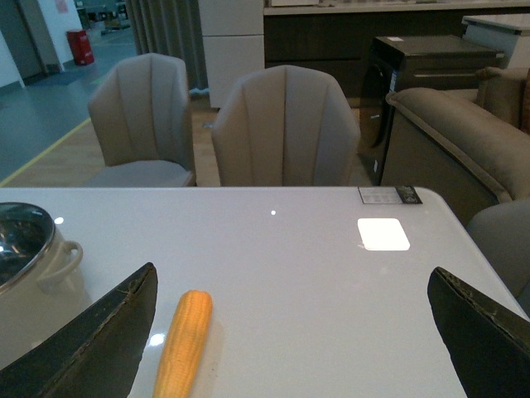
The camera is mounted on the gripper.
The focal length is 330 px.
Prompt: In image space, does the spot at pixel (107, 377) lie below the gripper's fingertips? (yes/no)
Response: Yes.

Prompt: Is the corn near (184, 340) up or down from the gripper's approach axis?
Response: Down.

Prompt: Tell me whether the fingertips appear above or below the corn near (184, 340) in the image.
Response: Above.

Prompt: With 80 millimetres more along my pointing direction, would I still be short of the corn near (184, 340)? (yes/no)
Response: Yes.

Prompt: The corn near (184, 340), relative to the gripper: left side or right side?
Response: left

